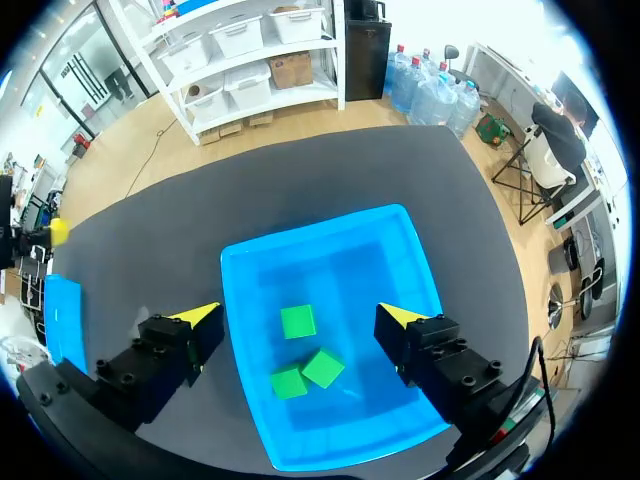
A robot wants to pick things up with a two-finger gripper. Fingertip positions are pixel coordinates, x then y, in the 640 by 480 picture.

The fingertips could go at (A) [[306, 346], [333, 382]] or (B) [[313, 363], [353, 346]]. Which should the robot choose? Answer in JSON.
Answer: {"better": "A", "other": "finger_hits_object"}

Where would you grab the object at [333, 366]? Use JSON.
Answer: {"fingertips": [[305, 348], [342, 374]]}

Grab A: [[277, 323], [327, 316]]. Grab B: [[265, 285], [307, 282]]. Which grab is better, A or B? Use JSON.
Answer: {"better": "A", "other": "misses"}

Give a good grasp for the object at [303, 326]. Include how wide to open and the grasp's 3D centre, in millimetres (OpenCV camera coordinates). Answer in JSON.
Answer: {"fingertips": [[278, 323], [326, 316]], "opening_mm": 50, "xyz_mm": [-6, 88, 203]}

